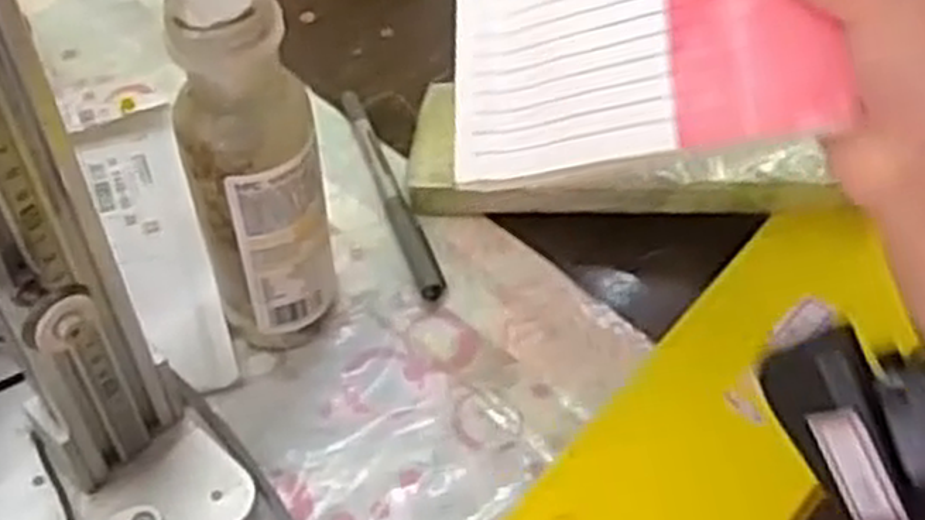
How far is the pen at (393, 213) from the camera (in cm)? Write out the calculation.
Edge pixels: (348, 92), (439, 304)
True span parallel to the image plane ~ 11.4 cm
Span in the image = sqrt((439 - 348)**2 + (304 - 92)**2) = 231 px
Focal length ~ 1110 px
Distance from the camera = focal length * true span / span in the image = 1110 * 11.4 / 231 = 54.8 cm
